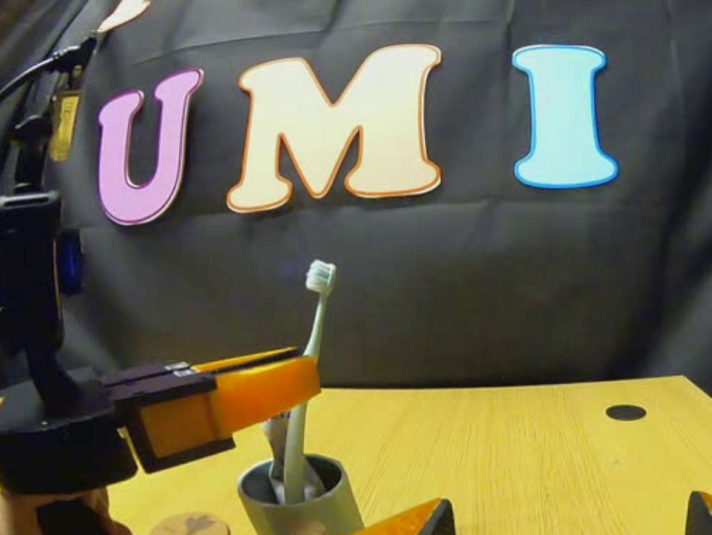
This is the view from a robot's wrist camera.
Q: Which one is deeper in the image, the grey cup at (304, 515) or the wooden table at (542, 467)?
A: The more distant is the wooden table.
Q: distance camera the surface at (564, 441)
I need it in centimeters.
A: I'd say 41.6 centimeters.
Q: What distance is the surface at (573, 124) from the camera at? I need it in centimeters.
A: The camera is 65.5 centimeters from the surface at (573, 124).
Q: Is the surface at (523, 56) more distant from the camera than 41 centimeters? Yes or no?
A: yes
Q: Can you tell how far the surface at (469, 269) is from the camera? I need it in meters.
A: Its depth is about 0.714 meters.
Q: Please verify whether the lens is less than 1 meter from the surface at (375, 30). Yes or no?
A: yes
